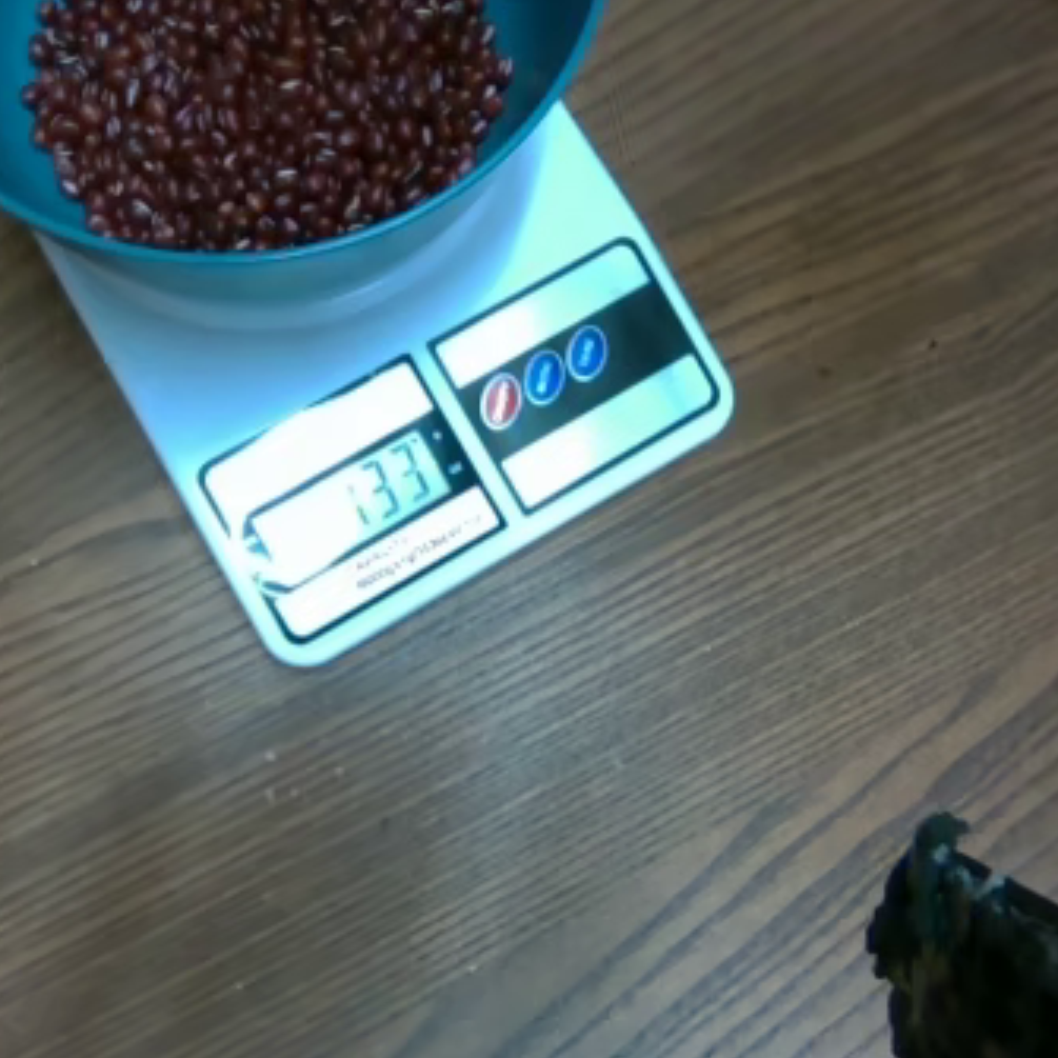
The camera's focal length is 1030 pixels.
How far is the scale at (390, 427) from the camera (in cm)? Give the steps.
True span: about 15.2 cm
Opposite edges: (165, 463), (627, 202)
Span in pixels = sqrt((627 - 165)^2 + (463 - 202)^2) = 531 px
Depth = focal length * true span / span in pixels = 1030 * 15.2 / 531 = 29.5 cm
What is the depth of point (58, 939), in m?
0.279
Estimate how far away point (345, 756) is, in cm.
29.0
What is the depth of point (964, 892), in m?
0.086
